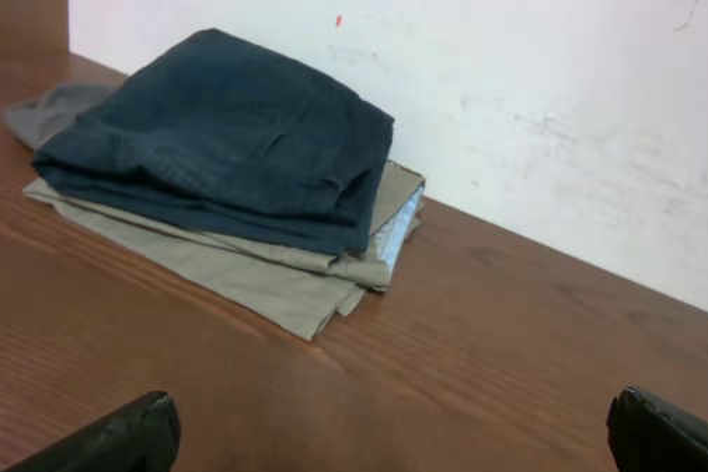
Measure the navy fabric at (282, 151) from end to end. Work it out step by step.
Real size ≈ 24.9 cm
Edge pixels: (104, 102), (378, 178)
Size in pixels = √((378 - 104)² + (178 - 102)²) = 284 px
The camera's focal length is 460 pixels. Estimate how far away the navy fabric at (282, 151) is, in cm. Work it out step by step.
Depth = focal length × real size / size in pixels = 460 × 24.9 / 284 = 40.3 cm
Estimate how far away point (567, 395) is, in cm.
38.2
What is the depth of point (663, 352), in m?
0.493
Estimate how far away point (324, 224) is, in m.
0.401
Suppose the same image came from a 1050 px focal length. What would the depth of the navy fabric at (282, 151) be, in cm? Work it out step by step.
Depth = focal length × real size / size in pixels = 1050 × 24.9 / 284 = 92.1 cm
